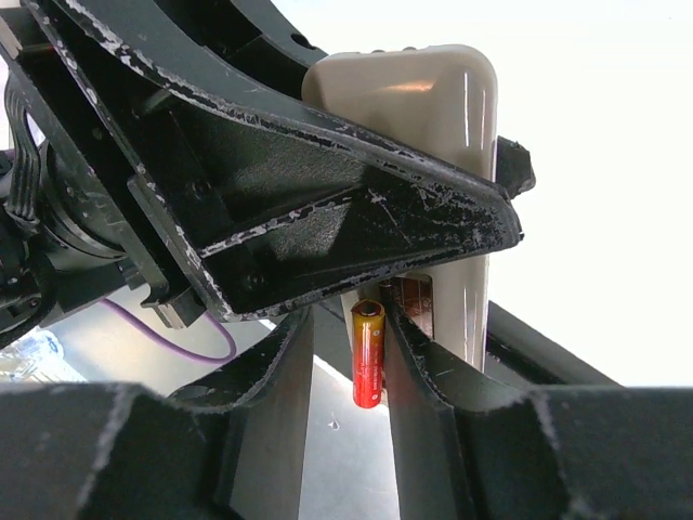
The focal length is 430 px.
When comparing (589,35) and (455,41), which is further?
(455,41)

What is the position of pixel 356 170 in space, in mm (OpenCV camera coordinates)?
(1, -22, 102)

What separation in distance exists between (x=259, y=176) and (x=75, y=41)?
53 mm

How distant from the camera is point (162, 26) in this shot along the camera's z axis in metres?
0.10

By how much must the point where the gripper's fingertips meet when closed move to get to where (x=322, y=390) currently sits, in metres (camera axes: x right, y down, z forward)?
(-0.031, 0.122, 0.313)

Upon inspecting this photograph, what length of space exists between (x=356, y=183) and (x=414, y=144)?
0.056 ft

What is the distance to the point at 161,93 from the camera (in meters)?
0.11

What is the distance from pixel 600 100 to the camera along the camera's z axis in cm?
26.9

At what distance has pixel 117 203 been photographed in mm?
118

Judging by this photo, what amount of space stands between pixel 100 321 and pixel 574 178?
0.63 meters

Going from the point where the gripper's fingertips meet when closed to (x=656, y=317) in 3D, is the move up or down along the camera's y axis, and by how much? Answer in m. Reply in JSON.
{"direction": "down", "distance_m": 0.022}

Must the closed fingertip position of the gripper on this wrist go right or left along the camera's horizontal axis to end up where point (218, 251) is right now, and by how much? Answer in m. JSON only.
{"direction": "left", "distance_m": 0.036}

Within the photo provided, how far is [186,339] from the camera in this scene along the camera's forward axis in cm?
53.6

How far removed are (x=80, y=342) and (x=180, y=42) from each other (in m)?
0.69

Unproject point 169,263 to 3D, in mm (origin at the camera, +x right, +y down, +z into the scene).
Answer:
(-55, 0, 128)

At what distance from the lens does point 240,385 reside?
0.08 meters

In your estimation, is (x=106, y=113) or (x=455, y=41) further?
(x=455, y=41)

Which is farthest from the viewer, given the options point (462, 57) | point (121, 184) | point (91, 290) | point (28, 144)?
point (91, 290)

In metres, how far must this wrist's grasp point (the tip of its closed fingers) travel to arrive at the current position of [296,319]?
0.03

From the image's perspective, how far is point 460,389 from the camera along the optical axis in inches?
2.97

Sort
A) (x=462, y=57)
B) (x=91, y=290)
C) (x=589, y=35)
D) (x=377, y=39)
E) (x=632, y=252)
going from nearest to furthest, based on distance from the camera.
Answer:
(x=462, y=57), (x=91, y=290), (x=589, y=35), (x=632, y=252), (x=377, y=39)

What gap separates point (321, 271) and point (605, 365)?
0.30 m

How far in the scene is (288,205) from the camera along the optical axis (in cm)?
11.5

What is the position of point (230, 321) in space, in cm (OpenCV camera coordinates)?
(-3.6, 1.7, 12.7)

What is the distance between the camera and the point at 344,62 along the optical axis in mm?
105

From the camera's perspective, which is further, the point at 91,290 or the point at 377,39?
the point at 377,39

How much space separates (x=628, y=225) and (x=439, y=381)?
0.27 m
